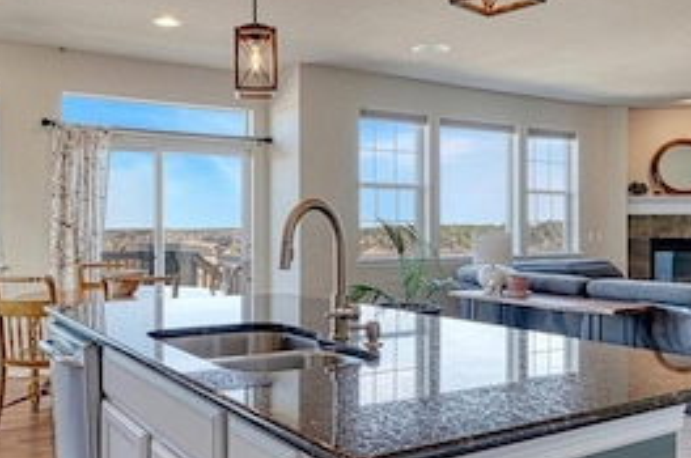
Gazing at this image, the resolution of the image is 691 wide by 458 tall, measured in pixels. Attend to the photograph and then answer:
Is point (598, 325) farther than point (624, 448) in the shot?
Yes

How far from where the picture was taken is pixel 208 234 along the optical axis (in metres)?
6.67

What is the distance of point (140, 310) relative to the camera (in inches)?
105

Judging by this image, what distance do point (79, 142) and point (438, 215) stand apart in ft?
11.7

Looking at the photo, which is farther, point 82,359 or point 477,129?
point 477,129

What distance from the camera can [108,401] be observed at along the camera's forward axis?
2.13 metres

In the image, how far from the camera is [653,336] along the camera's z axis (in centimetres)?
485

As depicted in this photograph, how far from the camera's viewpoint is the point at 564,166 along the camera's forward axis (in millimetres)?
8775

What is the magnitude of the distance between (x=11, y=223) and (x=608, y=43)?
480 centimetres

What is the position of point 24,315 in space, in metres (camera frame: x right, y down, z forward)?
(-1.76, 0.47, 3.99)

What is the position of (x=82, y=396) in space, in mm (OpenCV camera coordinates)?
(-826, 526, 2286)

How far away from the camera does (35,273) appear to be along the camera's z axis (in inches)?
225

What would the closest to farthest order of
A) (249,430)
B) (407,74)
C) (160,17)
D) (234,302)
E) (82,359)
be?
(249,430)
(82,359)
(234,302)
(160,17)
(407,74)

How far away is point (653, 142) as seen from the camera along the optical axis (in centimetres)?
932

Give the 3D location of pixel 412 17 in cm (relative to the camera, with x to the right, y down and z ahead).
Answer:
(44, -144, 517)

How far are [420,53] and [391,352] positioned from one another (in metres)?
4.73

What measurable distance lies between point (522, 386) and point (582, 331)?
3997 millimetres

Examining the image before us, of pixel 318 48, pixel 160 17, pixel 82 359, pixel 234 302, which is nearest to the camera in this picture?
pixel 82 359

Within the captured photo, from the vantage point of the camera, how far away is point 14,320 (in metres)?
4.60

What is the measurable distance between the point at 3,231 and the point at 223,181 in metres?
1.95

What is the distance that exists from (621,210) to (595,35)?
3863 mm

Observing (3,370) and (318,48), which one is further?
(318,48)

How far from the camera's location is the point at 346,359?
1.92m
